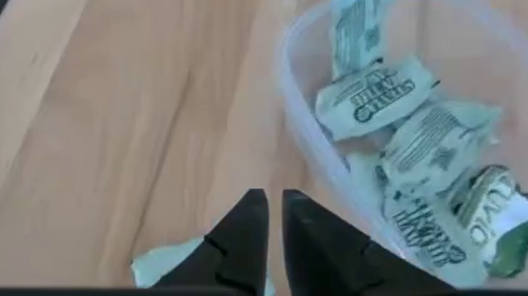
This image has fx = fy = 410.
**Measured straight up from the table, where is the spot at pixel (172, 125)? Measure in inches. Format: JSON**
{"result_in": 0.0}

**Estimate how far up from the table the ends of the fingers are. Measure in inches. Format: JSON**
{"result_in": 2.7}

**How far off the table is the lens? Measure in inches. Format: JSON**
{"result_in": 7.0}

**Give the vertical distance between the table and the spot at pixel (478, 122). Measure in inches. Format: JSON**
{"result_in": 0.6}

